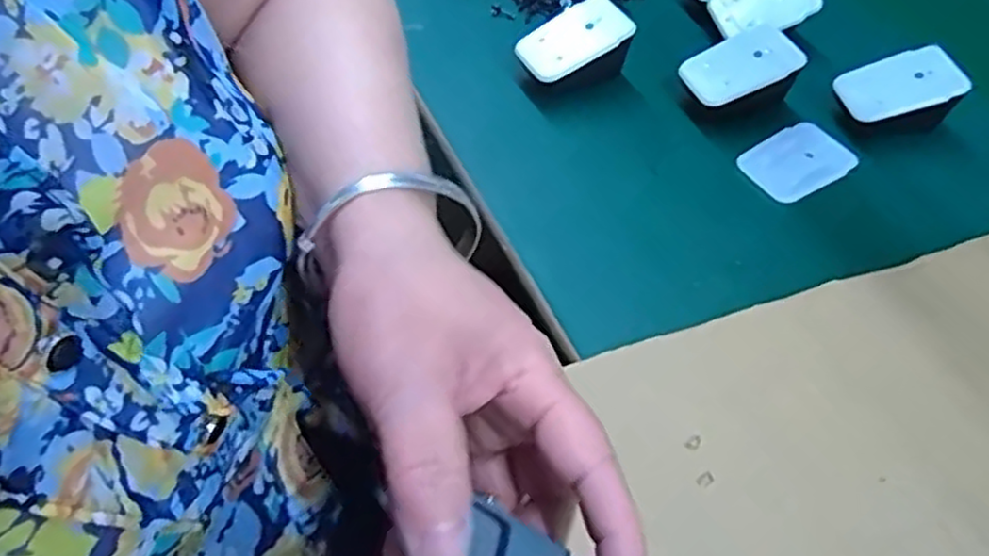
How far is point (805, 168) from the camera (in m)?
0.437
